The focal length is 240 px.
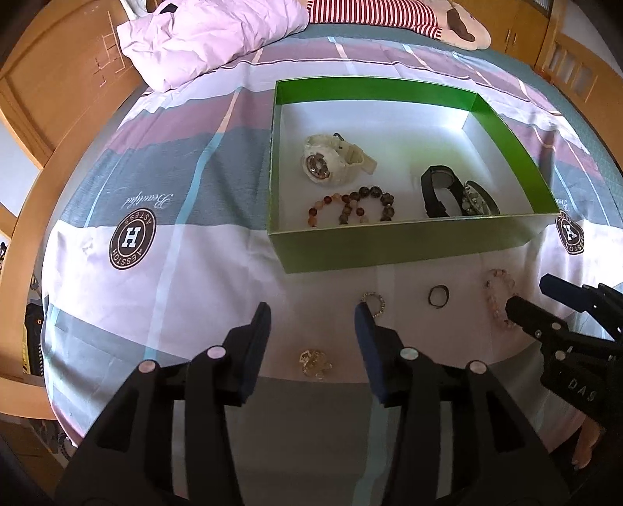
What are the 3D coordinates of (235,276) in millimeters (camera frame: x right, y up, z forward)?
(-67, -25, 205)

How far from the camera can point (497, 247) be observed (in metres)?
0.193

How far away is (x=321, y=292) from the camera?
0.640ft

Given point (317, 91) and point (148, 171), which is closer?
point (317, 91)

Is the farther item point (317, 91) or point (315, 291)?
point (317, 91)

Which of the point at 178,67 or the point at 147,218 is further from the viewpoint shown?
the point at 178,67

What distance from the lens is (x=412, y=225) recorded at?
141 mm

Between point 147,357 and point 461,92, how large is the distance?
1.580 feet

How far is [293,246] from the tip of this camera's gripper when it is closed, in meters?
0.046

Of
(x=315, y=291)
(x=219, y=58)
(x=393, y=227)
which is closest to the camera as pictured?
(x=393, y=227)

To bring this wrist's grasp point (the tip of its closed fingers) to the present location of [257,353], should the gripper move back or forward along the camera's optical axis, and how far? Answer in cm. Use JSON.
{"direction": "back", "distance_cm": 4.3}

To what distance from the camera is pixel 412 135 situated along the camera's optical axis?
27.4 cm

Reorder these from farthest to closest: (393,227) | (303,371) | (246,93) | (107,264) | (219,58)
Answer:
(219,58)
(246,93)
(107,264)
(303,371)
(393,227)

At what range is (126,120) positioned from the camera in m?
0.365

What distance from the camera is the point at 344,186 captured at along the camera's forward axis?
0.787ft

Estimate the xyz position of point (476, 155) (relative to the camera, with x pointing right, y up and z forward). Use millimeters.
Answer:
(231, 130, 259)

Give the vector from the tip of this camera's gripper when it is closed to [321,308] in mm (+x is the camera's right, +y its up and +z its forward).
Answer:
(8, -14, 59)

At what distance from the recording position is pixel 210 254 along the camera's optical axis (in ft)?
0.704

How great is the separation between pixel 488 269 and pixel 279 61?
0.549m

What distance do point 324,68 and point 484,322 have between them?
1.615 ft

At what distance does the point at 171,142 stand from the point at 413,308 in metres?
0.387

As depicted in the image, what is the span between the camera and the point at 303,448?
139 mm

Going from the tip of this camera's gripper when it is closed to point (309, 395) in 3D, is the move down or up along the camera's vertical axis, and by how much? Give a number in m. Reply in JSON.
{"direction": "down", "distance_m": 0.079}

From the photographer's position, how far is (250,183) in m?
0.249

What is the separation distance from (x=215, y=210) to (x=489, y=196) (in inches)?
12.08

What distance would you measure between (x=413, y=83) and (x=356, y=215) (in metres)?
0.192

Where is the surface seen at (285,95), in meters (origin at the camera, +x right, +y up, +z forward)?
(-0.031, 0.181, 0.243)
